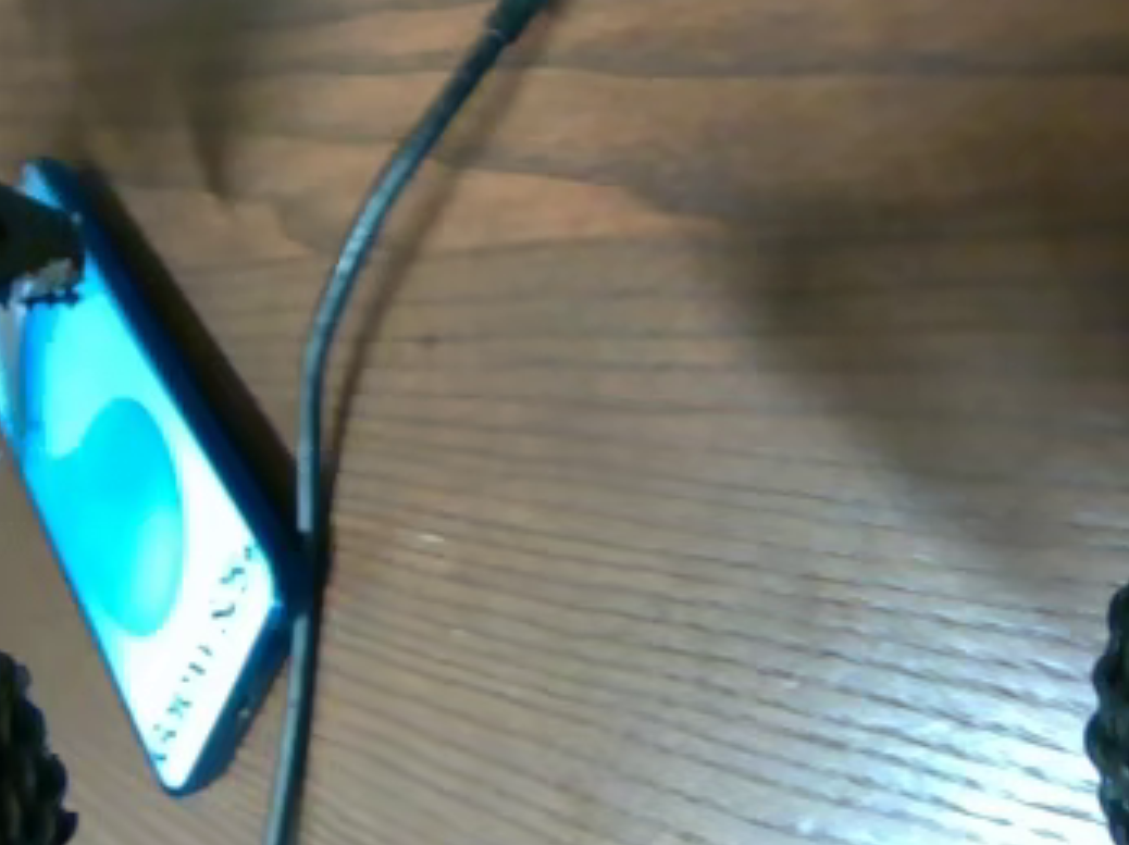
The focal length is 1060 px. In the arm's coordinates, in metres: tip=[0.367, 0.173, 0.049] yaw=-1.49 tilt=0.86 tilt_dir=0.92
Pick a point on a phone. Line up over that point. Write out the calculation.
Phone: pixel (145, 448)
Going straight down, the gripper lands at: (838, 651)
Error right in the image ≈ -0.159 m
Error up in the image ≈ 0.027 m
Image right, in the arm's axes = (cos(yaw), sin(yaw)) = (cos(-1.49), sin(-1.49)) = (0.081, -0.997)
Image up, in the arm's axes = (-sin(yaw), cos(yaw)) = (0.997, 0.081)
Move = error right · image right + error up · image up = -0.159 · (0.081, -0.997) + 0.027 · (0.997, 0.081) = (0.014, 0.161) m
New position = tip + move = (0.367, 0.173) + (0.014, 0.161) = (0.381, 0.334) m
Distance to move = √(0.014² + 0.161²) = 0.162 m
Lined up already (within 0.02 m)? 0.162 ≥ 0.02, so no
